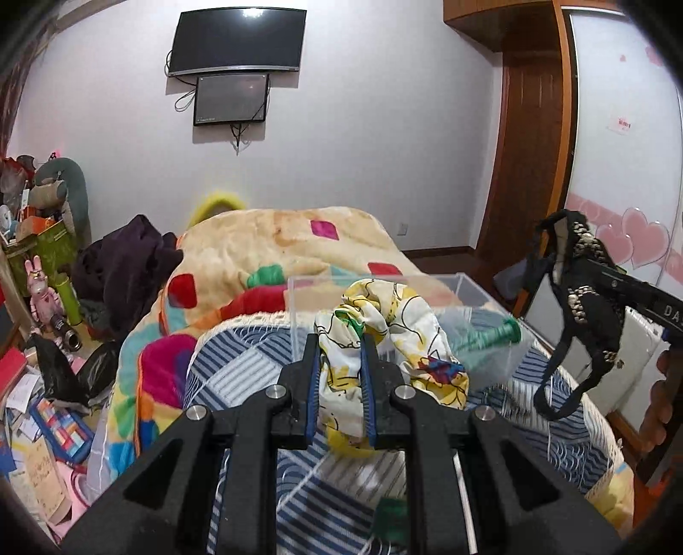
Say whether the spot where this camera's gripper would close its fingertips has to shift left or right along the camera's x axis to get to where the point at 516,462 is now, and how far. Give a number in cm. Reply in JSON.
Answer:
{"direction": "right", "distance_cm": 4.4}

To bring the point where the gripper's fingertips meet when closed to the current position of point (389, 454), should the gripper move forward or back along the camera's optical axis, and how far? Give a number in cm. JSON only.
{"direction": "forward", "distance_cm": 5.9}

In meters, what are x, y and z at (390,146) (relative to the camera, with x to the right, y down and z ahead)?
(0.322, -0.858, 1.571)

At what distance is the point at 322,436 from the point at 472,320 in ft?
0.841

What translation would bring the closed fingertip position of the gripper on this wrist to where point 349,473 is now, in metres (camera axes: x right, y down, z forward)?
(0.007, 0.128, 0.041)

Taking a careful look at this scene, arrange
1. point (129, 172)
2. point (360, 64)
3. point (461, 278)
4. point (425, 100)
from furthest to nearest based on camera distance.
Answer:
point (425, 100), point (360, 64), point (129, 172), point (461, 278)

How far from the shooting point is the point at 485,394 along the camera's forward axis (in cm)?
24.6

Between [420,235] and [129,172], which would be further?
[420,235]

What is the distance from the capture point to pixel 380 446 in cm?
6.2

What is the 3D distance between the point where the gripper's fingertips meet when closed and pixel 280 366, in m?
0.170

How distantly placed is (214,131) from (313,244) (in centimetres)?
102.3

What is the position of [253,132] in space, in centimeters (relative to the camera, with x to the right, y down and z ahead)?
(-48.4, -78.8, 122.8)

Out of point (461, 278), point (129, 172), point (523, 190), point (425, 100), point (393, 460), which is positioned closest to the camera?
point (393, 460)

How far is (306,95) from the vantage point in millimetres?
1223

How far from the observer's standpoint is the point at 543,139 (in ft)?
4.368

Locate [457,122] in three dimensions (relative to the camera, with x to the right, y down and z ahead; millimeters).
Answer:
(899, -1196, 1643)

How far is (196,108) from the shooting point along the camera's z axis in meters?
0.978

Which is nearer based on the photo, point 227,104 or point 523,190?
point 227,104

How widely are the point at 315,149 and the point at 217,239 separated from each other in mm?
990

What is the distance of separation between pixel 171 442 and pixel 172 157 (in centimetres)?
153.7

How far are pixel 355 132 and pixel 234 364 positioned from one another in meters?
1.545

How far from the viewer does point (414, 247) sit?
2.076m

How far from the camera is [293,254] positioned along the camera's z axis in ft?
2.185

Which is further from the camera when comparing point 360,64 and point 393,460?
point 360,64

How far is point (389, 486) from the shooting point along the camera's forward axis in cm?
16.1

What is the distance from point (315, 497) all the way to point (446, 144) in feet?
6.958

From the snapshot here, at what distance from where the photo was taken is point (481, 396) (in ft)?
0.810
